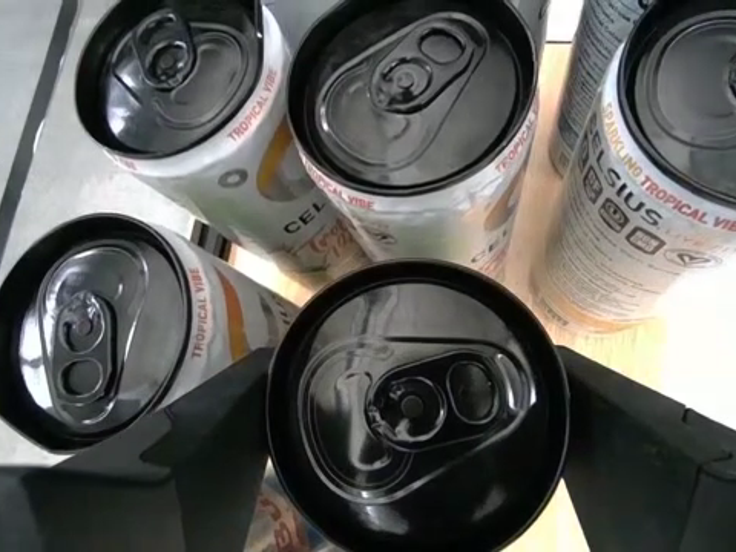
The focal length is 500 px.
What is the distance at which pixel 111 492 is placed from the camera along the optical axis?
0.150ft

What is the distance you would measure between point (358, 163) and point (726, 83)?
0.071 meters

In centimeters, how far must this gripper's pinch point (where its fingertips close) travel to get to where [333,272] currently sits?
11.1

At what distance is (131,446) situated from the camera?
0.062 m

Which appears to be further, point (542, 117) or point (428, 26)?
point (542, 117)

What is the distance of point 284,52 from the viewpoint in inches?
4.68

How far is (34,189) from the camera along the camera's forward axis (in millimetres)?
1455

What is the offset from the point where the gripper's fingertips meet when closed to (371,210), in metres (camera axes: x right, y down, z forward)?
(-0.006, -0.034, 0.000)

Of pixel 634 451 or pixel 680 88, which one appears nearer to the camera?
pixel 634 451

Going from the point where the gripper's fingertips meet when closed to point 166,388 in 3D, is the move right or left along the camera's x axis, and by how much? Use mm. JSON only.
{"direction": "left", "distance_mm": 49}

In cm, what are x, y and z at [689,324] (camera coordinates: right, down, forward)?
(16.8, 2.5, 26.3)

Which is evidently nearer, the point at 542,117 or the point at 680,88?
the point at 680,88

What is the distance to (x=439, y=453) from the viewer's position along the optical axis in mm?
87

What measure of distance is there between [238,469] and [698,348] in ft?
0.863

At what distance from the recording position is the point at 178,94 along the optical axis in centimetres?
12.0

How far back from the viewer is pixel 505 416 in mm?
88

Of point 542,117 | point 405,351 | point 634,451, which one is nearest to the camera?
point 634,451

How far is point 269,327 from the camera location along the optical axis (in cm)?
13.9

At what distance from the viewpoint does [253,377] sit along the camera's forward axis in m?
0.087

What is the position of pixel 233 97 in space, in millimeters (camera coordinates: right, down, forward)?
(-32, -42, 116)

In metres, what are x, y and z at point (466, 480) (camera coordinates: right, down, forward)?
(0.017, 0.036, 0.086)

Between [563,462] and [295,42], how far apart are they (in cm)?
11.1

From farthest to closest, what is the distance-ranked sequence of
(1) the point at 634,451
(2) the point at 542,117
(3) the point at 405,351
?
1. (2) the point at 542,117
2. (3) the point at 405,351
3. (1) the point at 634,451

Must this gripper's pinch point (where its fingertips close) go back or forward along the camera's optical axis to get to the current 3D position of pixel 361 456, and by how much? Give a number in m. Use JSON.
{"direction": "back", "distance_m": 0.021}

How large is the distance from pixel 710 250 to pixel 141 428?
111mm

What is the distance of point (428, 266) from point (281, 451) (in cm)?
4.4

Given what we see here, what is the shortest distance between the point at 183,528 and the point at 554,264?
0.513 feet
